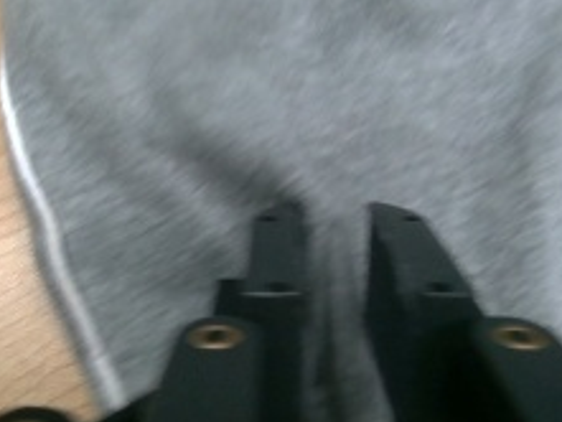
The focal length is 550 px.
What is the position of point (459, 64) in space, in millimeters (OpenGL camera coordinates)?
(41, 34, -127)

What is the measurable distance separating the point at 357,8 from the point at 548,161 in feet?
0.18

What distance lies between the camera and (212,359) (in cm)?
6.5

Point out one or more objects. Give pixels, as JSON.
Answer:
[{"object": "thin white cord", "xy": [47, 230]}]

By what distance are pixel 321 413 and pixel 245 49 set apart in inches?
3.09

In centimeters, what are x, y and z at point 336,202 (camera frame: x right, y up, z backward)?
(1.1, 0.2, -10.7)

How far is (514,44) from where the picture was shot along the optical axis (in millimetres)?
132

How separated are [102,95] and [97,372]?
5.7 centimetres

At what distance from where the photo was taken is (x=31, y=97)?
4.56 inches

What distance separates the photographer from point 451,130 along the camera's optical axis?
118 mm

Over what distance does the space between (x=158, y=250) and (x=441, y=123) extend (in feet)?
0.21

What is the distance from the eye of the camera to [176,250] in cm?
10.1

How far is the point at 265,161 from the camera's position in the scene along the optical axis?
0.357ft

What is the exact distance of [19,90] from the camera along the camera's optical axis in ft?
0.38

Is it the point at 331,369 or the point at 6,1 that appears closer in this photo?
the point at 331,369

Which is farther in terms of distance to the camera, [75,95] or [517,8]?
[517,8]

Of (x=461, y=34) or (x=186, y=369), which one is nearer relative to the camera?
(x=186, y=369)

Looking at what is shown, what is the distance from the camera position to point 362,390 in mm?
93
